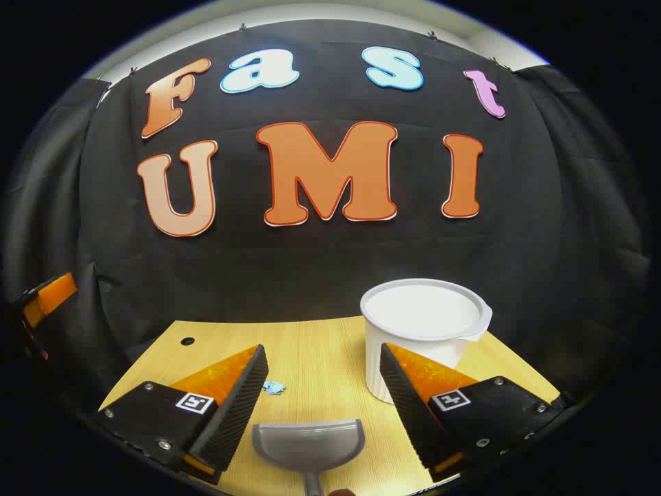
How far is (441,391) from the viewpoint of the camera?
0.061 meters

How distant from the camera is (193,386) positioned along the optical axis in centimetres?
6.0

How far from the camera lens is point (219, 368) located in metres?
0.086

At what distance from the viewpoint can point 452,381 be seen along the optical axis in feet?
0.218

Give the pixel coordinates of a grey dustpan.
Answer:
(310, 444)

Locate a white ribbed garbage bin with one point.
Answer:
(421,331)

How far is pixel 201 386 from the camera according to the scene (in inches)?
2.44

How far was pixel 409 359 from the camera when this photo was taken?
0.332ft

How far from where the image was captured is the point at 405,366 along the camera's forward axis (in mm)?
94

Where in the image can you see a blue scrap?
[273,388]

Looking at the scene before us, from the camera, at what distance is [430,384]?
7.0 cm

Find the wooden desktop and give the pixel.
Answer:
(325, 373)
